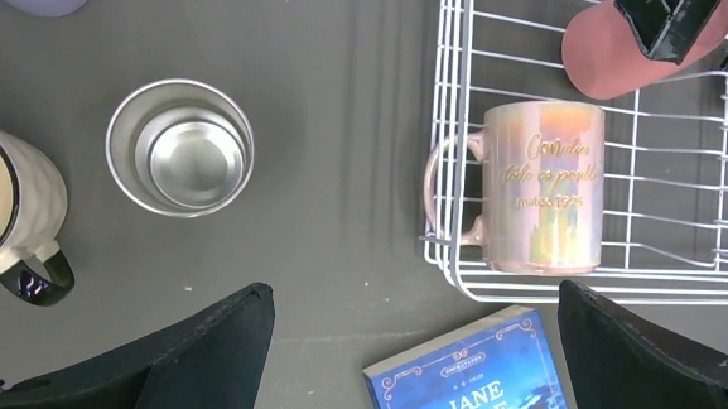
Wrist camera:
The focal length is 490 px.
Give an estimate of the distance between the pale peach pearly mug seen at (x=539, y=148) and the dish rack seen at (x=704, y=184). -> 10.8 inches
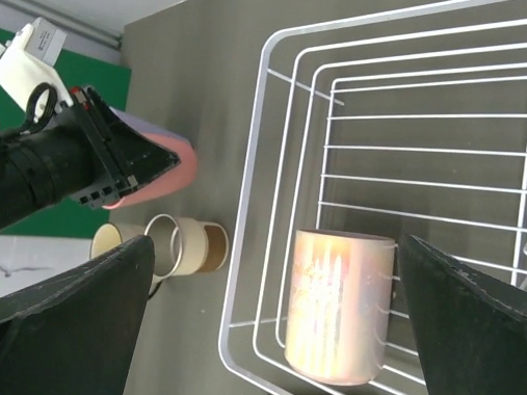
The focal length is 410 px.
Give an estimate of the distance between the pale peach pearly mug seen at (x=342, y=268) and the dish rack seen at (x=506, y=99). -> 8.1 inches
